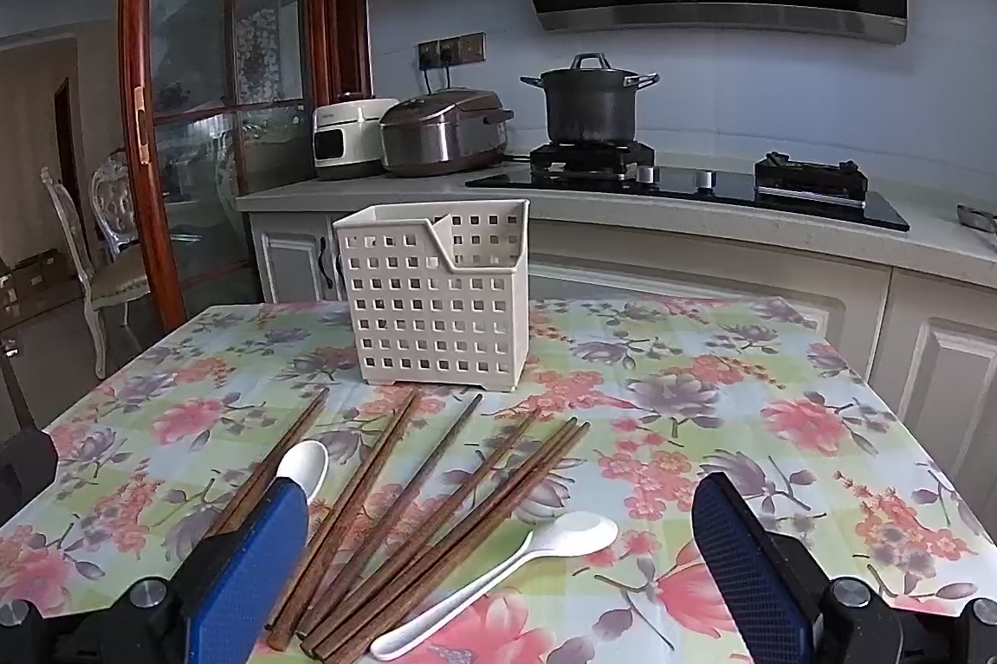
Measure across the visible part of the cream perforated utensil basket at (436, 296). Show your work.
Real size ≈ 16.5 cm
Edges: (430, 202), (433, 384)
Size in pixels = √((433 - 430)² + (384 - 202)²) = 182 px
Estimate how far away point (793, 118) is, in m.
1.051
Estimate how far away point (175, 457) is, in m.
0.369
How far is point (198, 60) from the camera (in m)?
1.257
